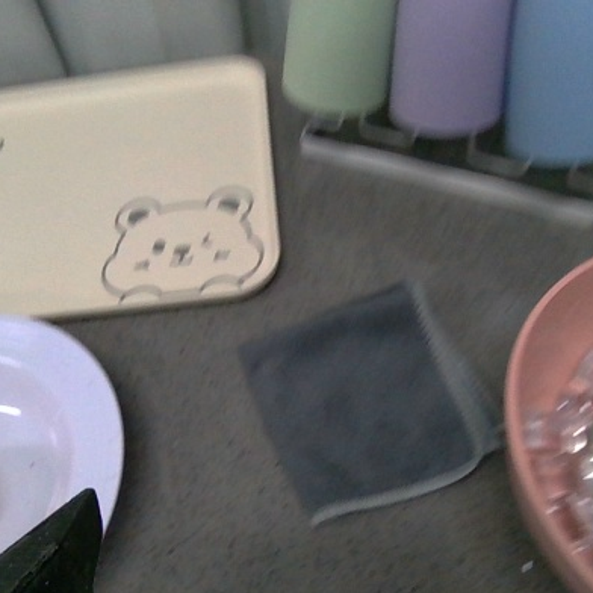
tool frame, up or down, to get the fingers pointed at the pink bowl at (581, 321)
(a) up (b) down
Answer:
b
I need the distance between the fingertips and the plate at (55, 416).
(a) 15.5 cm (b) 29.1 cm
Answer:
b
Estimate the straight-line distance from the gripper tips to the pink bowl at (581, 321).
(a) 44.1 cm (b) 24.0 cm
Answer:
b
